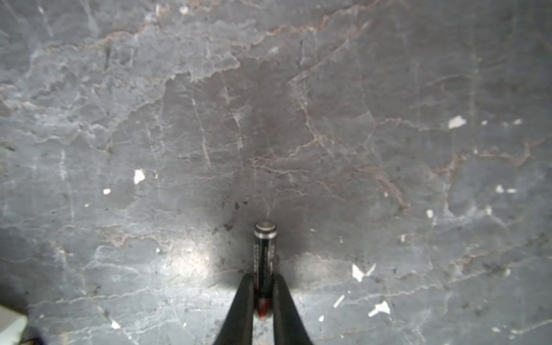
- From where the fingers are now, what move reaches the slim dark battery located at (265, 228)? Give all three directions. (in centimetres)
- 0.2 cm to the right / 2.8 cm up / 0.5 cm forward
